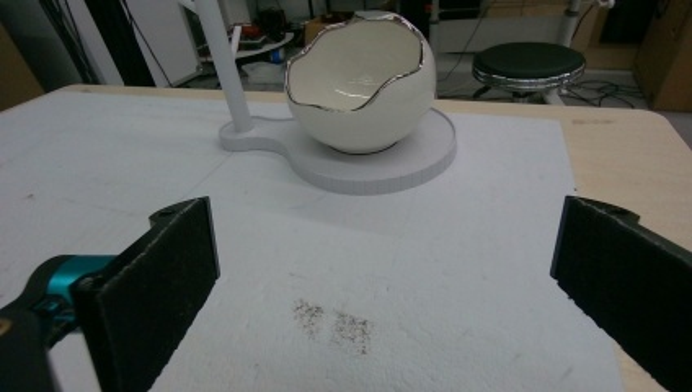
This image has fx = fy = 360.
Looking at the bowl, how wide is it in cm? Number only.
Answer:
12.6
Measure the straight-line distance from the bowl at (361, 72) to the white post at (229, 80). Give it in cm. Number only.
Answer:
13.5
